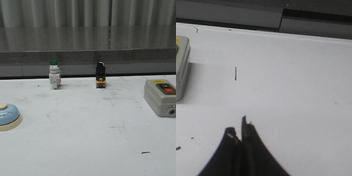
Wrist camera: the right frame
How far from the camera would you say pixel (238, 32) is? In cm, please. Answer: Around 50.8 centimetres
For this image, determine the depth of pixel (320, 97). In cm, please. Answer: Around 38.3 centimetres
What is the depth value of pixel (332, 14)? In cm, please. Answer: Around 50.9 centimetres
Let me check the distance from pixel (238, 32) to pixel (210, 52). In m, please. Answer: Around 0.105 metres
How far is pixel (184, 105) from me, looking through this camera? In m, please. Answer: Around 0.315 metres
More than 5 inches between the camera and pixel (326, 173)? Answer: Yes
